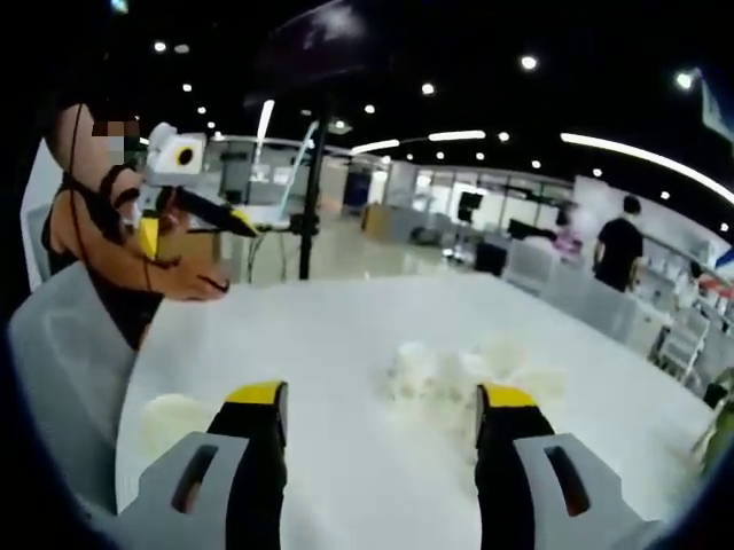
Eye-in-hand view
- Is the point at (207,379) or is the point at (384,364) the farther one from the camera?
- The point at (384,364)
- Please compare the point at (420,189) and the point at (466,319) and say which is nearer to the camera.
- The point at (466,319)
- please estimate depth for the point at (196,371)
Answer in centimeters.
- 24.7 cm
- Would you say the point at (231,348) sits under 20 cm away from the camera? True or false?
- False
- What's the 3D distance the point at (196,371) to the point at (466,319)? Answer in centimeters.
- 56.7 cm
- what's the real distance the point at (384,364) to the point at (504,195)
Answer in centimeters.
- 624.7 cm
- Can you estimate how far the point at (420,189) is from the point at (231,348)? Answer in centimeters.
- 624.5 cm
